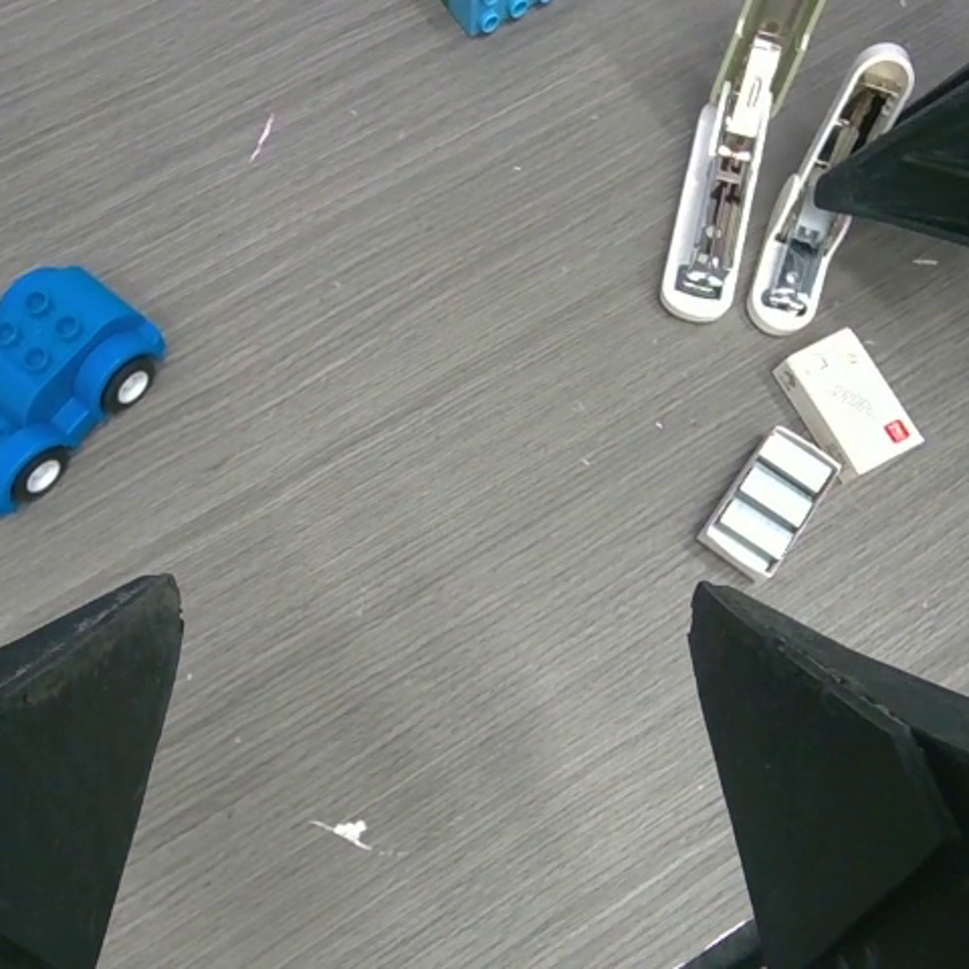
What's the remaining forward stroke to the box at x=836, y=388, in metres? 0.169
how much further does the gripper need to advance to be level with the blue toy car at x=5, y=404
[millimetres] 147
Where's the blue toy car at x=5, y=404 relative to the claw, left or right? left
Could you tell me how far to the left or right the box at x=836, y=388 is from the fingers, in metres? 0.158 to the right
